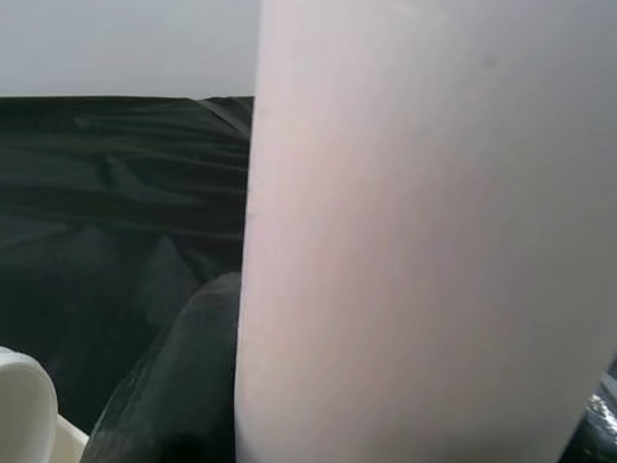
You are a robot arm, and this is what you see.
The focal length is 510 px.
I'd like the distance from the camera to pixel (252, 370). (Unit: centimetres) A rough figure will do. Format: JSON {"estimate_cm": 5}
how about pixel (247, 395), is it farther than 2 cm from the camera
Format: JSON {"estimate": true}
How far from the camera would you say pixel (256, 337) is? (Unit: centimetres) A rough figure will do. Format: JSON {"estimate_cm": 5}
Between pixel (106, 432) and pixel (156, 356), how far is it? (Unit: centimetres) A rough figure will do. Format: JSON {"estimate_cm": 1}
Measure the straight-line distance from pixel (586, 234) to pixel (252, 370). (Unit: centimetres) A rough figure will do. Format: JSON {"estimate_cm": 4}
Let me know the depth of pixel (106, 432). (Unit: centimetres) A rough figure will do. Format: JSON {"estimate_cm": 6}
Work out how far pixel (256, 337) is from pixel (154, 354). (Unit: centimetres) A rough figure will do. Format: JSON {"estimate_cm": 2}
